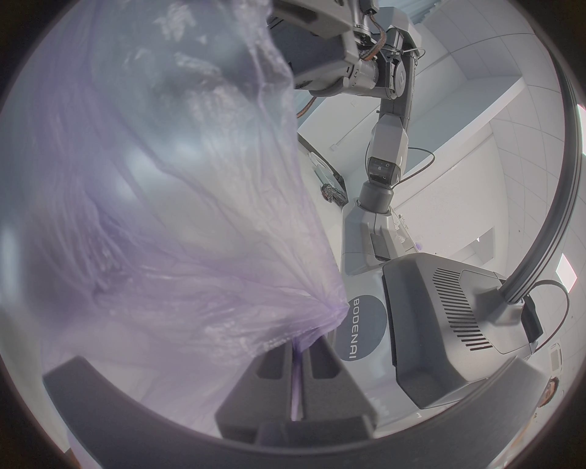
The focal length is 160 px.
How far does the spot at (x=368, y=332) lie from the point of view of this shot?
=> 13.1 centimeters
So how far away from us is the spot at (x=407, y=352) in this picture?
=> 8.6 centimeters
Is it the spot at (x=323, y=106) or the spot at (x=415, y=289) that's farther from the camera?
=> the spot at (x=323, y=106)
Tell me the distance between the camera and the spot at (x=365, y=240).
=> 30.3 centimeters
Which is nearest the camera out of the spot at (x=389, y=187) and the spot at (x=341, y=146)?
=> the spot at (x=389, y=187)
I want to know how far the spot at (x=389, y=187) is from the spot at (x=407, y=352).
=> 34.1 centimeters
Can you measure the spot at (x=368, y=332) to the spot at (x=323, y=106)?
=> 236.9 centimeters
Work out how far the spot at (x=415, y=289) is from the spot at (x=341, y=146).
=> 235.8 centimeters
